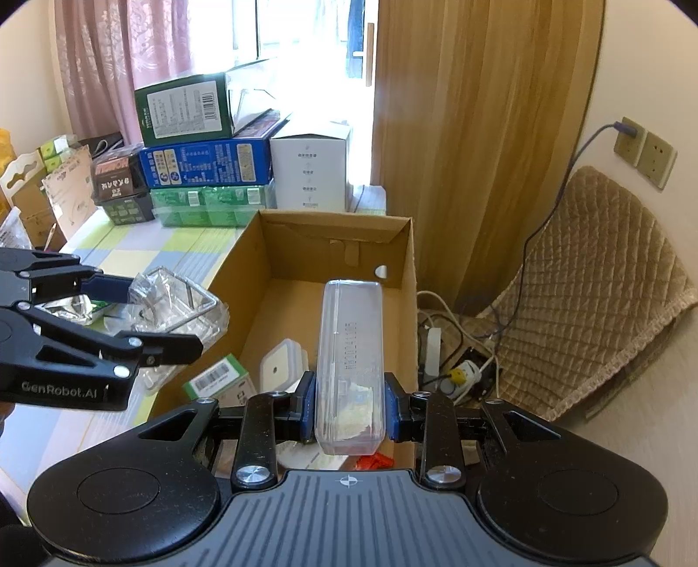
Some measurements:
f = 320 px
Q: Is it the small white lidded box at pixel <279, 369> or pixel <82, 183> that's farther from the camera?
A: That would be pixel <82, 183>.
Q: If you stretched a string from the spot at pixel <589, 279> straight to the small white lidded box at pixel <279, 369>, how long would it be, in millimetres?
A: I'd say 570 mm.
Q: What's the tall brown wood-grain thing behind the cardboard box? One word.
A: Door
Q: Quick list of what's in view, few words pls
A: Gripper, clear plastic case, cardboard box, cartons, curtain, cables, wall outlets
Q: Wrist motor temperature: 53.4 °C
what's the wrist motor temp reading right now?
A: The wrist motor temperature reads 53.4 °C.
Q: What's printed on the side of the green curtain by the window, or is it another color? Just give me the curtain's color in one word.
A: Pink
